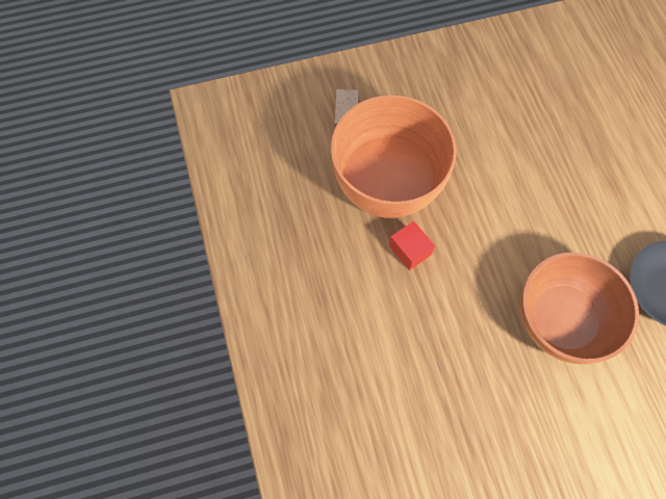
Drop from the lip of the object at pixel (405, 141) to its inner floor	7.1 cm
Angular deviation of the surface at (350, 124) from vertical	6 degrees
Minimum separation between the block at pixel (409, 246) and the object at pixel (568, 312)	11.5 cm
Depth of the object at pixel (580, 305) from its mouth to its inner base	4.8 cm
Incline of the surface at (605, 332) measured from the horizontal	44 degrees
